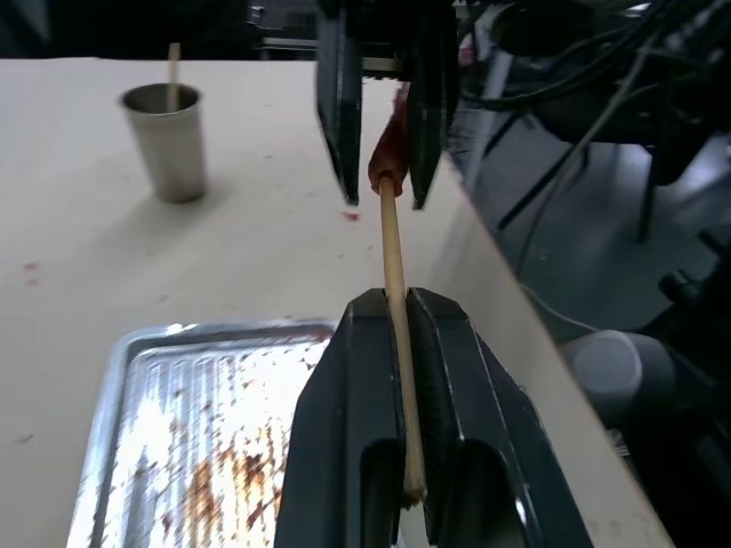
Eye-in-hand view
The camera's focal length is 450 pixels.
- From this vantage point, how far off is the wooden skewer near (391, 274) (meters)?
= 0.101
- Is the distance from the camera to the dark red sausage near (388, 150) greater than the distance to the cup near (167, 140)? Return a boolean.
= false
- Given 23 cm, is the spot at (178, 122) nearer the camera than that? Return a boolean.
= false
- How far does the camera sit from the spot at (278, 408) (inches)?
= 9.4
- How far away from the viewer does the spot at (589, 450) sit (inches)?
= 9.2
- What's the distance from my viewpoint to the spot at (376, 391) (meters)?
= 0.063
